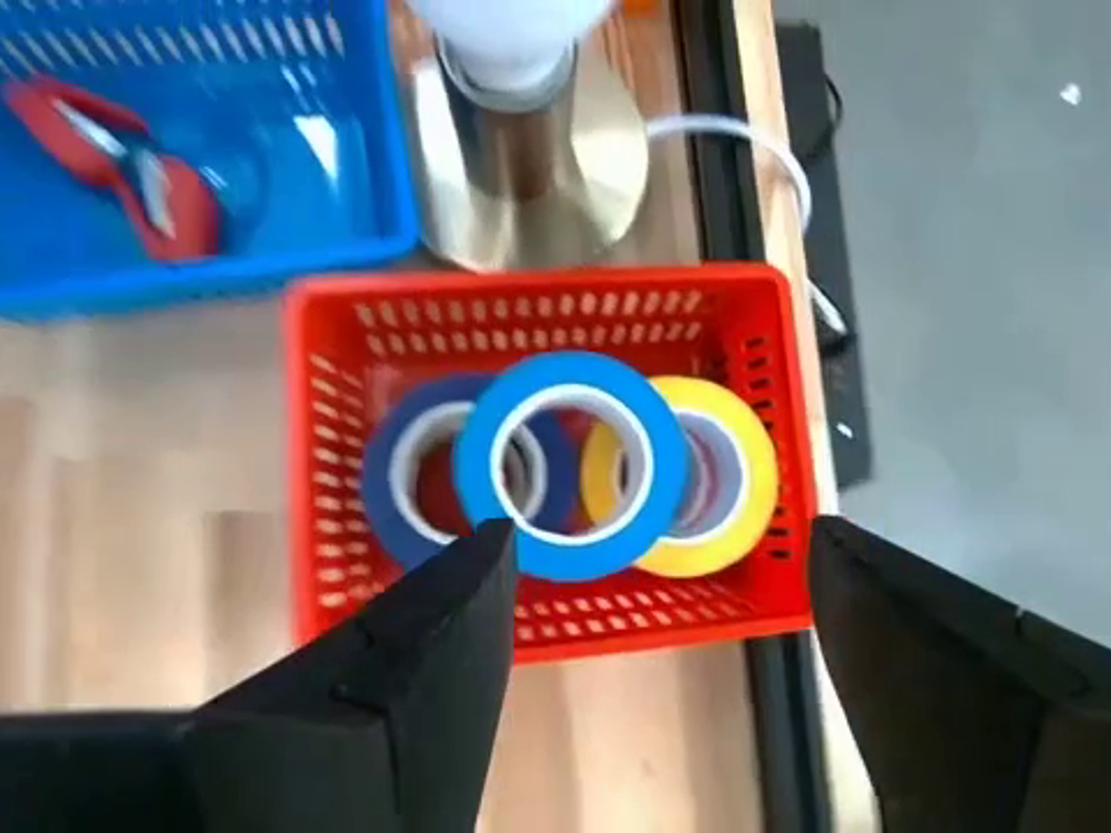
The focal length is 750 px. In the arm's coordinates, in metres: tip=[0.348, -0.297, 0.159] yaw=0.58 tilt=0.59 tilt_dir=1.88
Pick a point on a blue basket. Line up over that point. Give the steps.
Blue basket: pixel (255, 77)
Where the gripper would land: (582, 558)
Gap right in the picture ≈ -0.115 m
Gap up in the picture ≈ 0.175 m
Picture right, in the arm's axes = (cos(yaw), sin(yaw)) = (cos(0.58), sin(0.58)) = (0.836, 0.548)
Picture up, in the arm's axes = (-sin(yaw), cos(yaw)) = (-0.548, 0.836)
Move = gap right × picture right + gap up × picture up = -0.115 × (0.836, 0.548) + 0.175 × (-0.548, 0.836) = (-0.192, 0.083) m
Target = tip + move = (0.348, -0.297) + (-0.192, 0.083) = (0.156, -0.214) m
Length of the move = √((-0.192)² + 0.083²) = 0.209 m
Lined up to begin with (within 0.02 m)? 0.209 ≥ 0.02, so no
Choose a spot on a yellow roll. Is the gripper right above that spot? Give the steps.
Yellow roll: pixel (714, 535)
Where the gripper would land: (582, 558)
Gap right in the picture ≈ 0.043 m
Gap up in the picture ≈ 0.008 m
Picture right, in the arm's axes = (cos(yaw), sin(yaw)) = (cos(0.58), sin(0.58)) = (0.836, 0.548)
Picture up, in the arm's axes = (-sin(yaw), cos(yaw)) = (-0.548, 0.836)
Move = gap right × picture right + gap up × picture up = 0.043 × (0.836, 0.548) + 0.008 × (-0.548, 0.836) = (0.032, 0.030) m
Target = tip + move = (0.348, -0.297) + (0.032, 0.030) = (0.380, -0.267) m
Length of the move = √(0.032² + 0.030²) = 0.044 m
Lined up (within 0.02 m)? 0.044 ≥ 0.02, so no
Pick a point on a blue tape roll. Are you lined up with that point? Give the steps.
Blue tape roll: pixel (558, 380)
Where the gripper would land: (582, 558)
Gap right in the picture ≈ -0.008 m
Gap up in the picture ≈ 0.047 m
Picture right, in the arm's axes = (cos(yaw), sin(yaw)) = (cos(0.58), sin(0.58)) = (0.836, 0.548)
Picture up, in the arm's axes = (-sin(yaw), cos(yaw)) = (-0.548, 0.836)
Move = gap right × picture right + gap up × picture up = -0.008 × (0.836, 0.548) + 0.047 × (-0.548, 0.836) = (-0.032, 0.035) m
Target = tip + move = (0.348, -0.297) + (-0.032, 0.035) = (0.316, -0.262) m
Length of the move = √((-0.032)² + 0.035²) = 0.047 m
Lined up (within 0.02 m)? 0.047 ≥ 0.02, so no
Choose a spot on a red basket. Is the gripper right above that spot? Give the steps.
Red basket: pixel (385, 332)
Where the gripper would land: (582, 558)
Gap right in the picture ≈ -0.059 m
Gap up in the picture ≈ 0.074 m
Picture right, in the arm's axes = (cos(yaw), sin(yaw)) = (cos(0.58), sin(0.58)) = (0.836, 0.548)
Picture up, in the arm's axes = (-sin(yaw), cos(yaw)) = (-0.548, 0.836)
Move = gap right × picture right + gap up × picture up = -0.059 × (0.836, 0.548) + 0.074 × (-0.548, 0.836) = (-0.090, 0.030) m
Target = tip + move = (0.348, -0.297) + (-0.090, 0.030) = (0.258, -0.267) m
Length of the move = √((-0.090)² + 0.030²) = 0.095 m
Lined up (within 0.02 m)? 0.095 ≥ 0.02, so no
